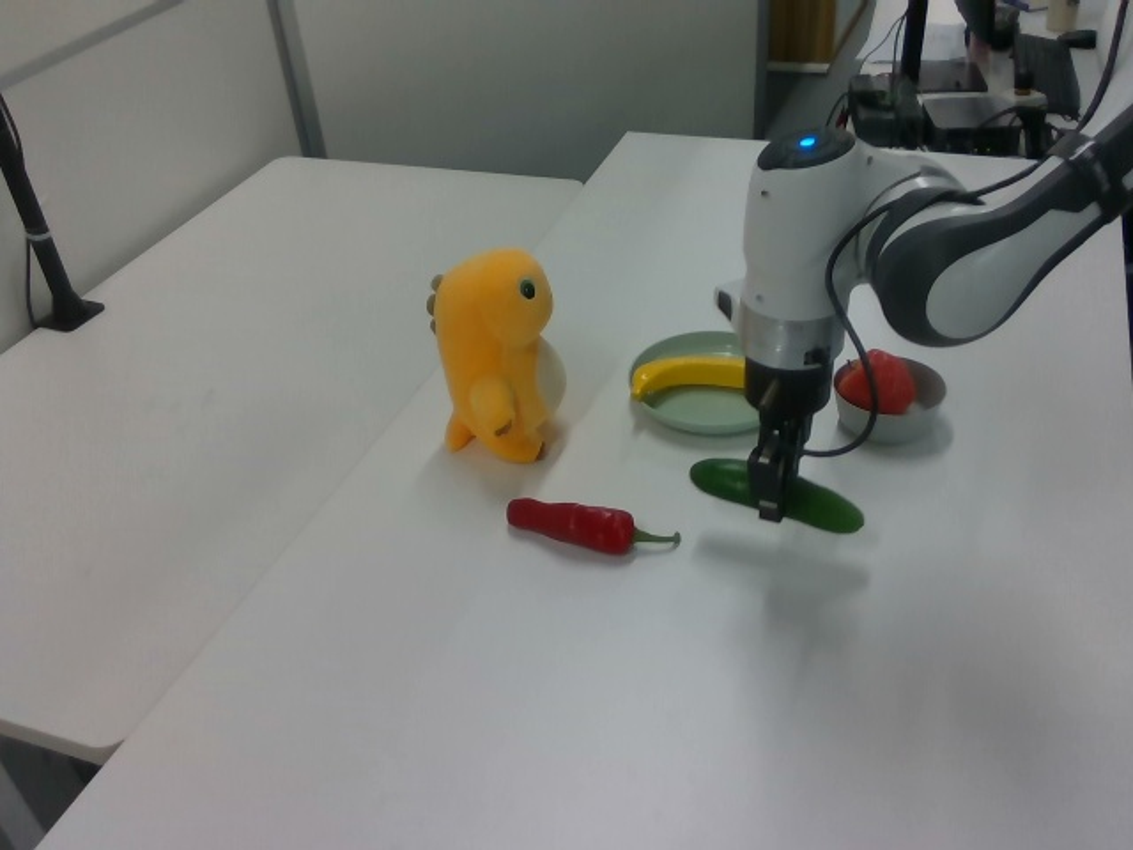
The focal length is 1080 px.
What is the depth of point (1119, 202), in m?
0.740
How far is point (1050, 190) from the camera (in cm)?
72.7
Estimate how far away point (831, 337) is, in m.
0.863
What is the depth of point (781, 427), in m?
0.918
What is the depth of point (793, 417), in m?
0.911
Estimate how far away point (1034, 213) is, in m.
0.731
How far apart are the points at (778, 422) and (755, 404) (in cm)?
2.5
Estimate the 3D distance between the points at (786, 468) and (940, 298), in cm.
25.0
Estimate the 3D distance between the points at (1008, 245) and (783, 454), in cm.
27.8
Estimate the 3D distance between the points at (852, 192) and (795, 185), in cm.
4.6
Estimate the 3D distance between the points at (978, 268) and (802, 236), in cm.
12.8
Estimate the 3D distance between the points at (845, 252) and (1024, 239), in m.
0.131
